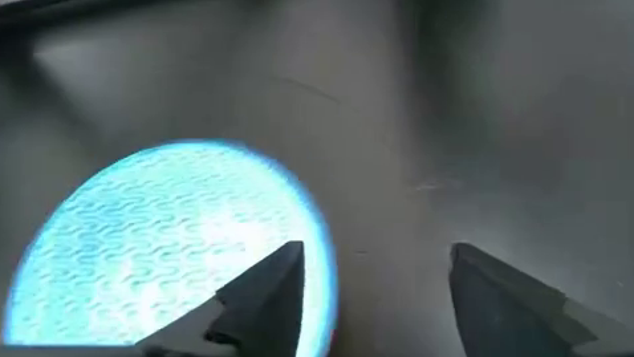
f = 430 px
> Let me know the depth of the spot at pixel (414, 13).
About 29cm
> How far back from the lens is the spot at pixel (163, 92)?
About 29cm
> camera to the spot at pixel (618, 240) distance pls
About 21cm
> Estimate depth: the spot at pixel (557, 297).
About 7cm
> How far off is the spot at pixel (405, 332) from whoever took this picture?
About 20cm
